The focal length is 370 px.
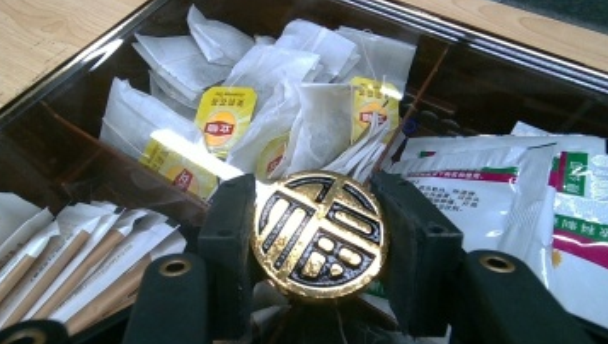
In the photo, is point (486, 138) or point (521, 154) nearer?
point (521, 154)

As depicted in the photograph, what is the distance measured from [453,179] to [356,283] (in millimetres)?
93

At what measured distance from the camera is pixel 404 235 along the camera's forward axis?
0.076 metres

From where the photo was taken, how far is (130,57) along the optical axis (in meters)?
0.163

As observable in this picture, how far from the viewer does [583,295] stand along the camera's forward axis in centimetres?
12.3

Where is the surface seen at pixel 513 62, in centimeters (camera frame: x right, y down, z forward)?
(8.9, -4.7, 16.3)

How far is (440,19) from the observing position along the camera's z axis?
17.0 centimetres

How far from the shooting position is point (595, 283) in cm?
12.3

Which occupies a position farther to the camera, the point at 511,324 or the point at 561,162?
the point at 561,162

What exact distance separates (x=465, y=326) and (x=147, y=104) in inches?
5.39

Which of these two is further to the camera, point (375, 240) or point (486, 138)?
point (486, 138)

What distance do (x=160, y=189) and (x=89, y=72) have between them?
6.5 cm

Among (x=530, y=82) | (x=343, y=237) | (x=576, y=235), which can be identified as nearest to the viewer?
(x=343, y=237)

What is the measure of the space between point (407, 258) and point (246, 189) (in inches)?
1.51

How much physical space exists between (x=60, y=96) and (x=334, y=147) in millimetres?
112

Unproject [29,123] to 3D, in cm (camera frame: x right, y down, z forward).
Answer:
(-10.6, -1.9, 13.6)

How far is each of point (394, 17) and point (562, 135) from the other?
88 millimetres

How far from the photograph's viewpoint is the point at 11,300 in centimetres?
11.8

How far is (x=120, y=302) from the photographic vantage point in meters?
0.105

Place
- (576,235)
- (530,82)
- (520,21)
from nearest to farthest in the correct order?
(576,235)
(530,82)
(520,21)

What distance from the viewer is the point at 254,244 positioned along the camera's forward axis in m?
0.078

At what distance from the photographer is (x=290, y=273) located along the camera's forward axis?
0.076 m

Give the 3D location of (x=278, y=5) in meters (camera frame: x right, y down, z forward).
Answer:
(-0.014, -0.087, 0.195)
